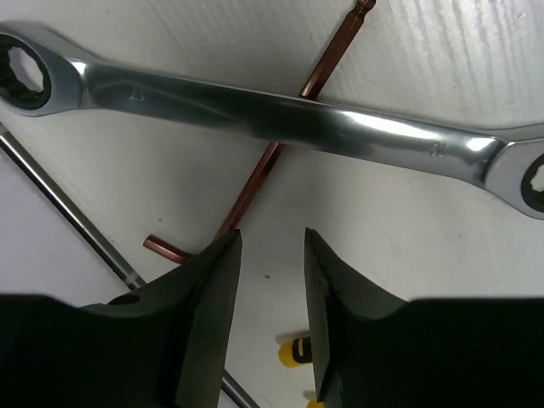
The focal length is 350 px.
How far must I translate sideways so my jaws align with the ratchet wrench? Round it. Answer: right: 8cm
How far are you from the brown hex key? Measure from the fingertips. Round it. Answer: 9cm
Compute the depth of the ratchet wrench in camera coordinates. Round it. Answer: 12cm
